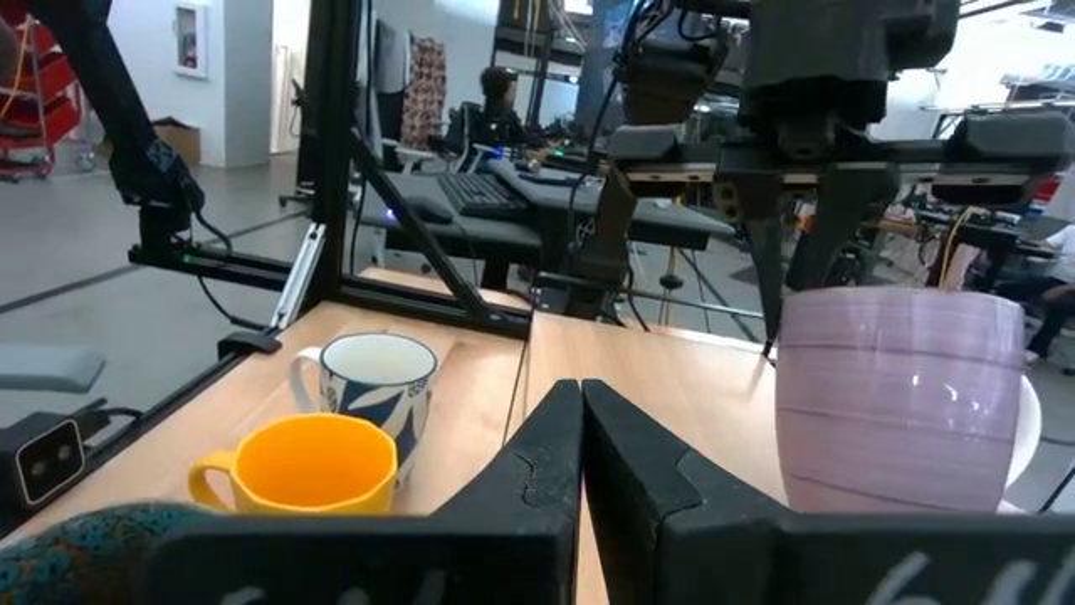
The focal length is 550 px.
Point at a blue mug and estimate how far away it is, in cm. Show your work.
Position in the image: (378, 367)
Edge pixels: (322, 347), (426, 422)
Size in pixels = √((426 − 322)² + (422 − 347)²) = 128 px
Actual size ≈ 9.7 cm
Distance = focal length × actual size ÷ size in pixels = 550 × 9.7 ÷ 128 = 41.7 cm
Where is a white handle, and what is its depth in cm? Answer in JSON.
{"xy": [311, 353], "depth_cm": 42.1}
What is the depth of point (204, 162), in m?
4.64
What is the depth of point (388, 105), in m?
4.23
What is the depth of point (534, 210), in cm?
116.5
